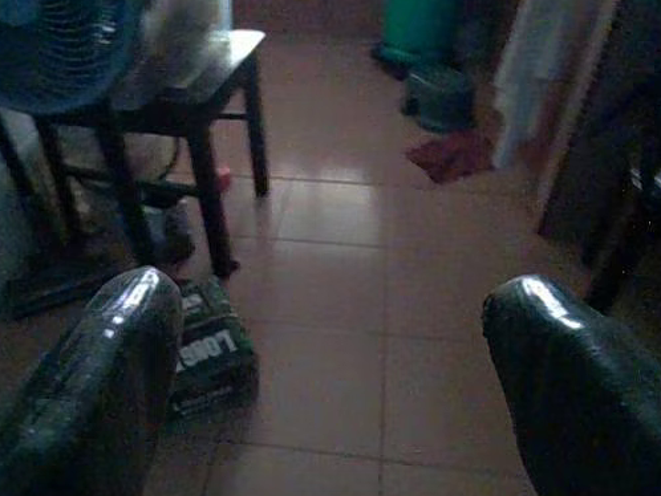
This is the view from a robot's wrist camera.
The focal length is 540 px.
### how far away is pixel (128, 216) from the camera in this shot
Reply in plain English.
Roughly 79.5 cm.

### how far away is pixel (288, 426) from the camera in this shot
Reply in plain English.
Roughly 84.7 cm.

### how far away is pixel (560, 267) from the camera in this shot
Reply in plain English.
Roughly 111.5 cm.

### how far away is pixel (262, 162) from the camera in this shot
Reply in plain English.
Roughly 124.7 cm.

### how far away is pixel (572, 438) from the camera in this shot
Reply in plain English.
Roughly 7.5 cm.

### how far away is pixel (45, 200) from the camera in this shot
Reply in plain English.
Roughly 102.3 cm.

